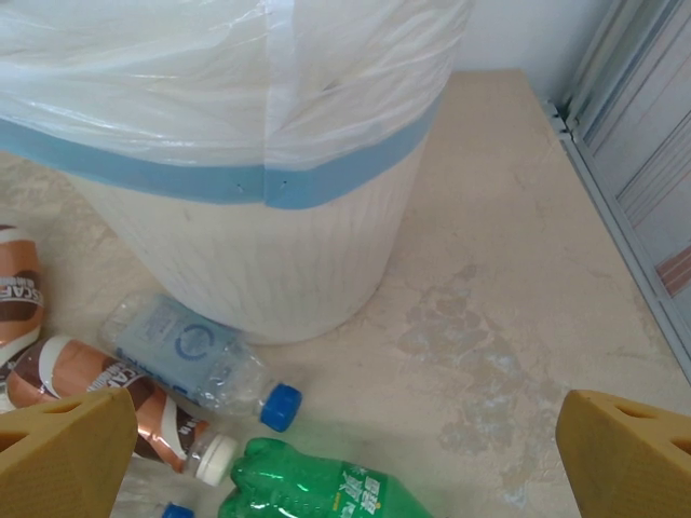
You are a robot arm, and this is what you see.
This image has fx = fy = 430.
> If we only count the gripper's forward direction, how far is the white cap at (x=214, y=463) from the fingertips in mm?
126 millimetres
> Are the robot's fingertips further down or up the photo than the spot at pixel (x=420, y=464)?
up
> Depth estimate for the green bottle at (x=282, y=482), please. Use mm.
266 millimetres
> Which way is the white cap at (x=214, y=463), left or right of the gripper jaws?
left
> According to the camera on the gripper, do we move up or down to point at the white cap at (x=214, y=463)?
down
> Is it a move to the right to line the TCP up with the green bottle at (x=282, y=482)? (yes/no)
no
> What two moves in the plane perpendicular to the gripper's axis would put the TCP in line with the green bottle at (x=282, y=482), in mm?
40 millimetres left, then 174 millimetres down
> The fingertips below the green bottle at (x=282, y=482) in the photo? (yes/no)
no
